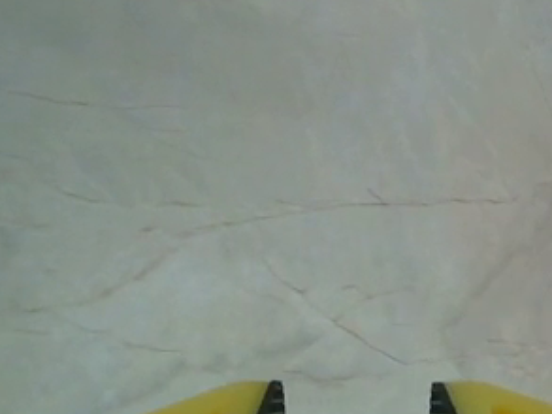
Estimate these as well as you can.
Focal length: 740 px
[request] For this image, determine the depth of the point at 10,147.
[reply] 18.0 cm
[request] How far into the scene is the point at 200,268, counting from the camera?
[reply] 20.3 cm
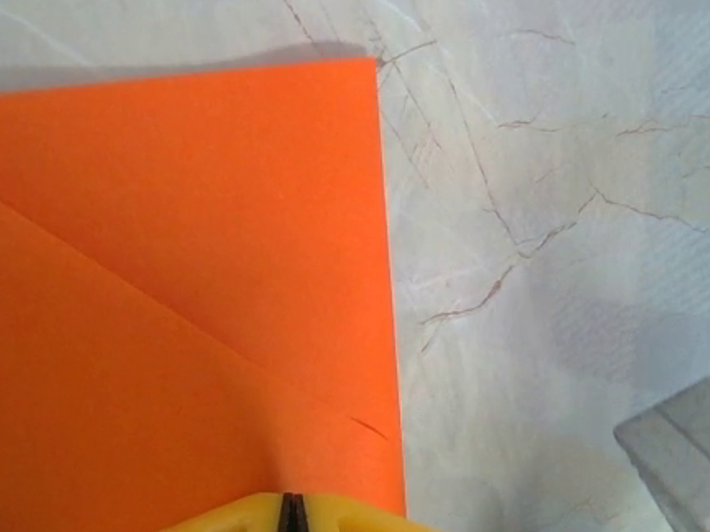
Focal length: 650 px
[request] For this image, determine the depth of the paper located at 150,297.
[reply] 7.2 cm
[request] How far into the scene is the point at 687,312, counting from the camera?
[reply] 22.5 cm
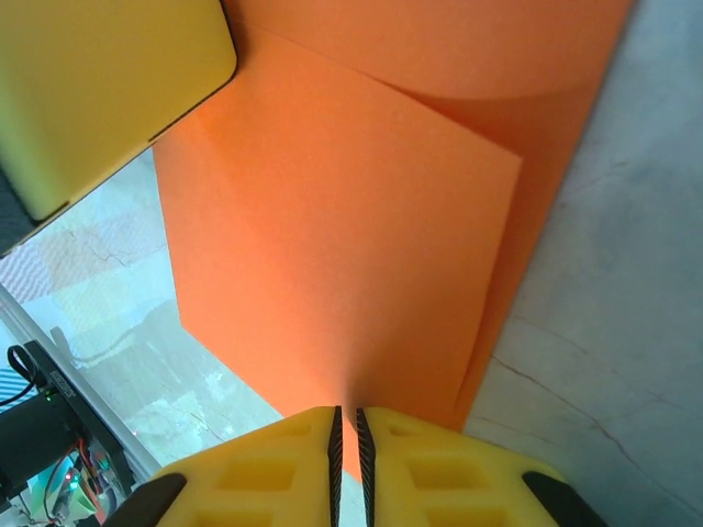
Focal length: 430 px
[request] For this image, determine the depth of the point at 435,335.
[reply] 7.0 cm
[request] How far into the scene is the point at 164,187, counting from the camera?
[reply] 11.4 cm
